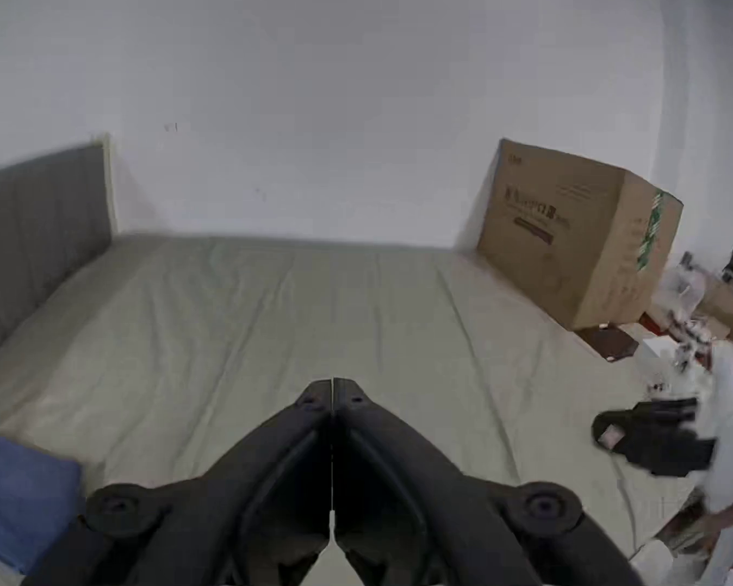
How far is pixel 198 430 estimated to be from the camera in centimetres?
38.9

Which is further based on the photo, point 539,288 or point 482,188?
point 482,188

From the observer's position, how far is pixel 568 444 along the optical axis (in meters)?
0.458

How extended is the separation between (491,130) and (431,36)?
17.16 inches

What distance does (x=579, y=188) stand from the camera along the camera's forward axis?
769mm

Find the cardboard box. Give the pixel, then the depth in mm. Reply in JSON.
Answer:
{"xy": [581, 232], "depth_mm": 779}

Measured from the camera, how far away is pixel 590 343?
2.517 ft

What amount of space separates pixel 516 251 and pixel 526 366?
1.848 feet

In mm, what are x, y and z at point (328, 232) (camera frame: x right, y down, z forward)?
(-138, -224, 1119)

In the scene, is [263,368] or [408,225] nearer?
[263,368]

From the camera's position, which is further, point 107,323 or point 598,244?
point 598,244

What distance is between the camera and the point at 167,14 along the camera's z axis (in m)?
0.569

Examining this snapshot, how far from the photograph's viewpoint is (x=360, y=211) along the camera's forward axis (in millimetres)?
1109

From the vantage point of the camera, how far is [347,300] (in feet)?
2.574

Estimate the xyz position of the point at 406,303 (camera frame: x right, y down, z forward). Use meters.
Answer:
(0.107, 0.028, 0.825)

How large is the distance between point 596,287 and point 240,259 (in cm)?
108.1

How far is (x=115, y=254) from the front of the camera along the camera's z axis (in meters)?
0.759

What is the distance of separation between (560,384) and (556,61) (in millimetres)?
1290

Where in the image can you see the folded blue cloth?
(13, 494)
